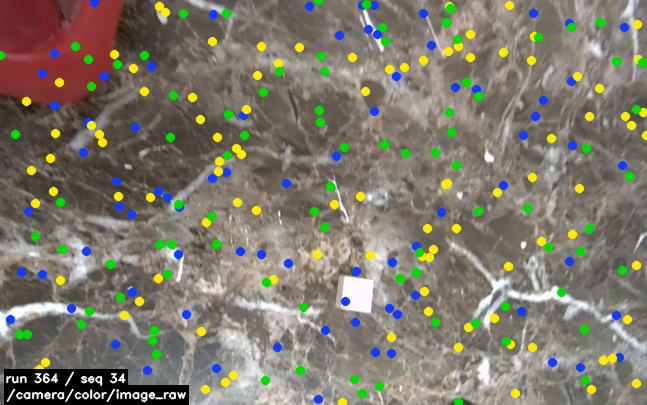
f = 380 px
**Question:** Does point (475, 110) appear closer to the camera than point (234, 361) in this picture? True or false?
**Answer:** False

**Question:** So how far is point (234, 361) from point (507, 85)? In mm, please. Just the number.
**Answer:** 231

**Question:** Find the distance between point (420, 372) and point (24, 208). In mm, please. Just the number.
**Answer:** 226

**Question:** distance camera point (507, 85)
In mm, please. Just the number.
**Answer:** 271

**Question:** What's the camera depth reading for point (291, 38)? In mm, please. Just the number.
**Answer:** 211

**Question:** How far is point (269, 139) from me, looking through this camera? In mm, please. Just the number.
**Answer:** 203

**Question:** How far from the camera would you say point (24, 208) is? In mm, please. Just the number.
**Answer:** 153

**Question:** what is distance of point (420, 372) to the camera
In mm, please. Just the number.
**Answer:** 236

